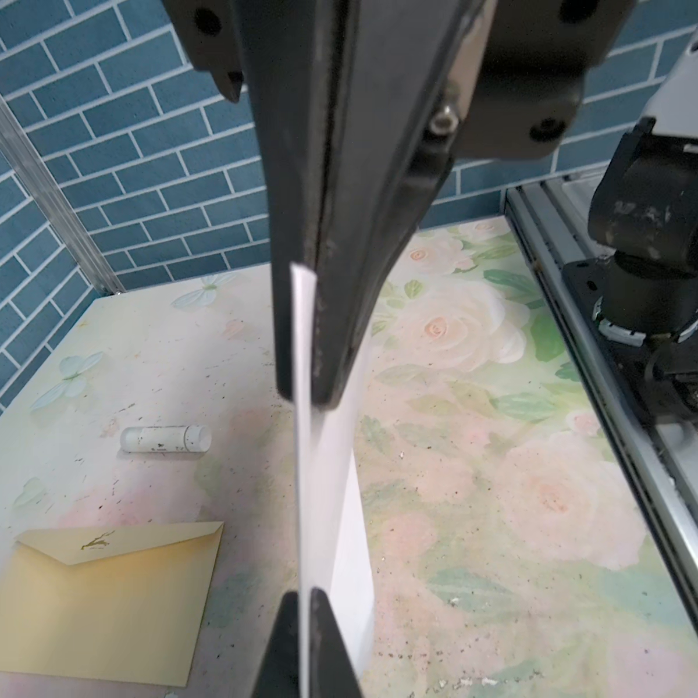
Suppose the small white glue stick located at (166, 440) doesn't move. Would the gripper need to move left to come in line with it?
Options: No | Yes
Answer: Yes
In the camera's frame, what displacement brings the yellow envelope located at (96, 597) to where the small white glue stick located at (166, 440) is? Give left/right, up/down and forward/back.
Options: left by 3.4 cm, then down by 11.2 cm, then forward by 7.2 cm | right by 3.4 cm, then down by 11.2 cm, then forward by 7.2 cm | right by 3.4 cm, then up by 11.2 cm, then forward by 7.2 cm | left by 3.4 cm, then up by 11.2 cm, then forward by 7.2 cm
Answer: right by 3.4 cm, then up by 11.2 cm, then forward by 7.2 cm
